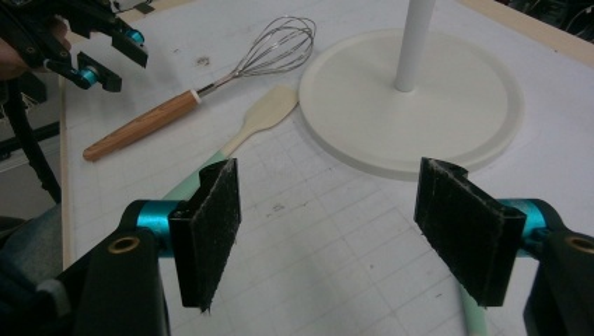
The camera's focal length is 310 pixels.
Find the depth of point [237, 80]. Round it. Reply in plain English.
About 35 centimeters from the camera.

What's the range from the camera to point [449, 59]? Round it. Reply in plain English.
31 centimeters from the camera.

Work out how far point [352, 41] is from the camera's viewpoint. Round it. Reply in plain English.
Its depth is about 35 centimeters.

How far is point [23, 193] from point [352, 41]? Round it. Reply in plain English.
Best guess: 139 centimeters.

How far does point [105, 164] lie from the point of view of this shot? Round it. Reply in plain English.
About 29 centimeters from the camera.

Compare point [23, 193] with point [325, 226]: which one is closer to the camera? Reply in plain English.
Point [325, 226], I think.

I'd like the distance from the camera to point [149, 156]. Round it. Reply in plain English.
29 centimeters, roughly.

